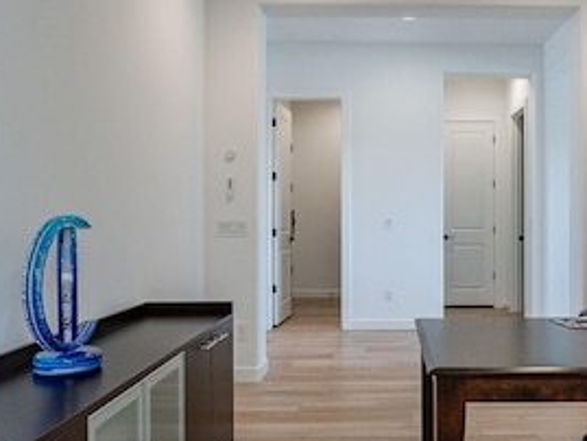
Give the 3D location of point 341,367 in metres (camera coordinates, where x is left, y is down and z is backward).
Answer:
(-0.40, 1.14, -4.62)

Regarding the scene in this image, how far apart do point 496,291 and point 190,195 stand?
492 centimetres

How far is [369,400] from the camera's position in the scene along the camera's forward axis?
3766 mm

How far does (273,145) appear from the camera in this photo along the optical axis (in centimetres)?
625

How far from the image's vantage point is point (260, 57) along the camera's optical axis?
165 inches

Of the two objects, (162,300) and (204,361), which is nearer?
(204,361)

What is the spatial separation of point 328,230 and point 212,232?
14.3ft

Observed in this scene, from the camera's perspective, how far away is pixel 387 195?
6053mm

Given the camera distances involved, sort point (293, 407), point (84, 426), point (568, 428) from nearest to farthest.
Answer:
1. point (84, 426)
2. point (568, 428)
3. point (293, 407)

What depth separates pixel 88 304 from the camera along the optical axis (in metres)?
2.51

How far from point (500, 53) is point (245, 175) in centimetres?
336

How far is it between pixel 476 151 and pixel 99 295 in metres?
5.97

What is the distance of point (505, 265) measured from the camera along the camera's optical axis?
23.9ft

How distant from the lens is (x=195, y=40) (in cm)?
395

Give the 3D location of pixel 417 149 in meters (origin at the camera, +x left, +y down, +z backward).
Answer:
(-1.29, -0.71, -6.02)

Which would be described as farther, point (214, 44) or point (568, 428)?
point (214, 44)

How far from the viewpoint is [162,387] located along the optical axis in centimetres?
211

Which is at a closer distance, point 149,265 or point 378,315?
point 149,265

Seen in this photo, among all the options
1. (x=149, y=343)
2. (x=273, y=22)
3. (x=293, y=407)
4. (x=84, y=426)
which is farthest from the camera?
(x=273, y=22)

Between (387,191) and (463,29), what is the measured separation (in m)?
1.70

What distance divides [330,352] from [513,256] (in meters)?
3.11

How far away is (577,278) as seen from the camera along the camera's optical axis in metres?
3.92

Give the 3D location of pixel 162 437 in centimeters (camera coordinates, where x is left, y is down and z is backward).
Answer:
(42, 74, -212)
